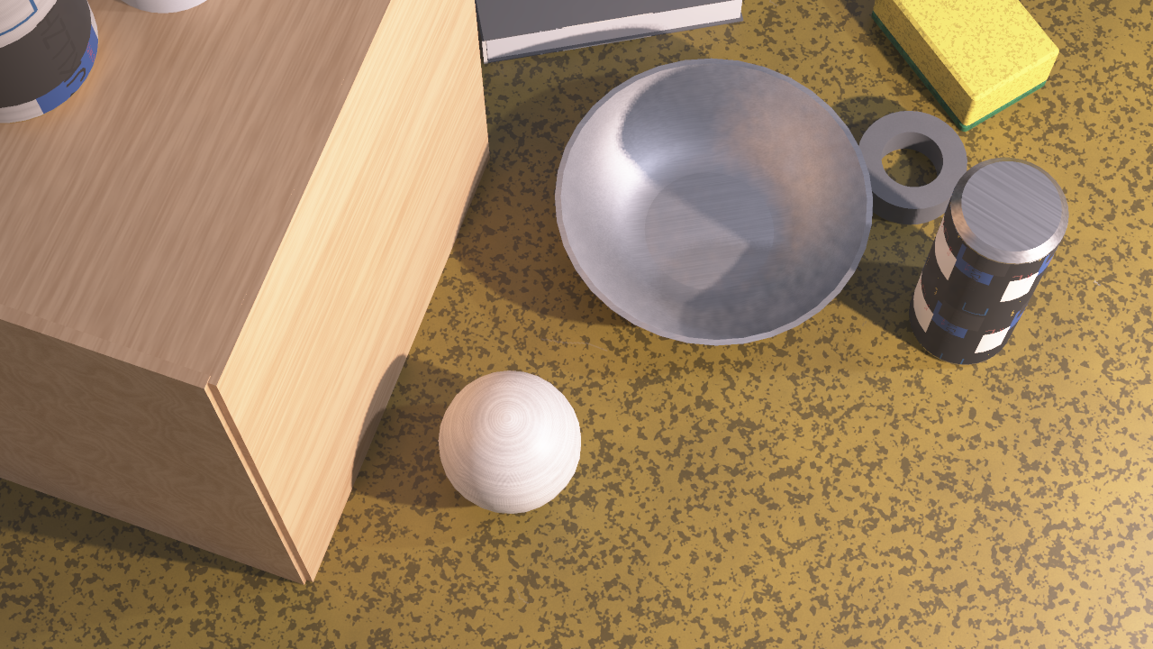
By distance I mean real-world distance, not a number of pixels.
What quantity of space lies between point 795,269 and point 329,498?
0.265m

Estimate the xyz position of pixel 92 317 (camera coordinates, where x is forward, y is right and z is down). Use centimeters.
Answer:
(72.3, -17.6, -0.2)

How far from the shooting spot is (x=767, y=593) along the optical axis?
963 mm

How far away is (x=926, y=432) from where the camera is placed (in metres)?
0.994

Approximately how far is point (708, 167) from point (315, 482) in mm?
281

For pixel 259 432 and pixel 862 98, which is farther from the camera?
pixel 862 98

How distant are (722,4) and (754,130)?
0.250 ft

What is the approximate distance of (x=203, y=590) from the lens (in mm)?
964

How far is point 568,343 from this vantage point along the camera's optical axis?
1012 mm

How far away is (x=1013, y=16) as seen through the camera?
1041mm

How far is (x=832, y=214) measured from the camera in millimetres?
1017

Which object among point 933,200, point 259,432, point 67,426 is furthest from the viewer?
point 933,200

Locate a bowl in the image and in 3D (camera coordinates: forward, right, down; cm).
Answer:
(713, 202), at (103.8, 7.2, -6.4)

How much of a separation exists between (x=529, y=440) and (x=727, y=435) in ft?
0.393

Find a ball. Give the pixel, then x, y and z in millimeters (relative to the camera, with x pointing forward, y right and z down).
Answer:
(510, 442), at (922, -31, 55)

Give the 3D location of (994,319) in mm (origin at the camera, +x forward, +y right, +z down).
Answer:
(947, 199, -2)

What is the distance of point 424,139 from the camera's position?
0.899m

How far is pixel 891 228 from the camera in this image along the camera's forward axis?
1.036m

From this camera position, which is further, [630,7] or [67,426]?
[630,7]
